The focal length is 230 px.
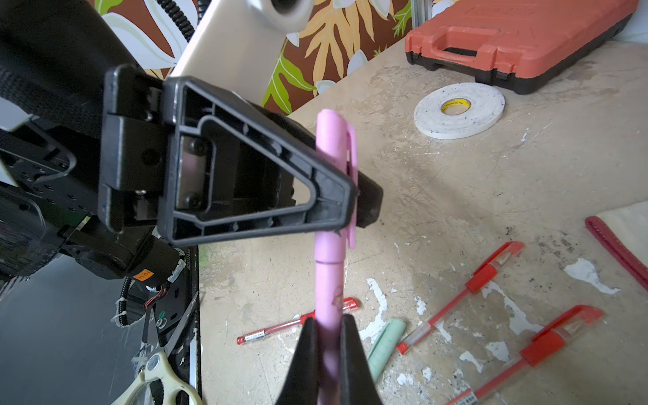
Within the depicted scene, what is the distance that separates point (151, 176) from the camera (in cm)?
10.0

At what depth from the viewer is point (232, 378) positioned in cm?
24.9

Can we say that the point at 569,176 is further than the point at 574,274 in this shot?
Yes

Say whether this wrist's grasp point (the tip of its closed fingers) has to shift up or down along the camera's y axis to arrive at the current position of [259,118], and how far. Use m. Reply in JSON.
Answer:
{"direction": "up", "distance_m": 0.080}

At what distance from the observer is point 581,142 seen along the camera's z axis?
0.257m

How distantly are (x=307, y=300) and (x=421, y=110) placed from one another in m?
0.326

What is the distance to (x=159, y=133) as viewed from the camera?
98mm

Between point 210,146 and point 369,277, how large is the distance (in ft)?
0.706

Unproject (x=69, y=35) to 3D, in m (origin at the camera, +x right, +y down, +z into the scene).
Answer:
(-0.129, -0.079, 0.116)

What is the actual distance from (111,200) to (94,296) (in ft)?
1.649

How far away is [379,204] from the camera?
0.102 m

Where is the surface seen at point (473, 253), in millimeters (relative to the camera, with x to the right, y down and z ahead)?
(152, 50, 232)

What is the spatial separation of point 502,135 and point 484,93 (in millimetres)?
83

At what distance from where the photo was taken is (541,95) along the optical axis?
1.040 feet

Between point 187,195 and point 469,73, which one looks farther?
point 469,73

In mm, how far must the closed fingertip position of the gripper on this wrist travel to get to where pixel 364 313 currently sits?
160

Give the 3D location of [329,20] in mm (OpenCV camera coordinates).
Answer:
(15, -405, 547)

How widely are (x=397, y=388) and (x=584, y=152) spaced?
0.998ft

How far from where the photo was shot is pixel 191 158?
0.094 meters

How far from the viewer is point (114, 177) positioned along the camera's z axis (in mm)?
93

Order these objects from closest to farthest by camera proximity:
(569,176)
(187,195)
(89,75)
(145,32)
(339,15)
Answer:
(187,195) < (89,75) < (569,176) < (145,32) < (339,15)

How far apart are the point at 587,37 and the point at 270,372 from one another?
1.797ft

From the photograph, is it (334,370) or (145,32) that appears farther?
(145,32)

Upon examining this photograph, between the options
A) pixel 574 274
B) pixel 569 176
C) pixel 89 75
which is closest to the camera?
pixel 89 75

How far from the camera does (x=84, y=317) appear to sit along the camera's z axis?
0.400 metres

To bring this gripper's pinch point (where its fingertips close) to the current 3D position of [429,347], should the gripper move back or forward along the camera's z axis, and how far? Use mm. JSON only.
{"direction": "forward", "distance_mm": 106}

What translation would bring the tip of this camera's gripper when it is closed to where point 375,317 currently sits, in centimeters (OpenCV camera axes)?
(5.4, 6.0, 13.7)
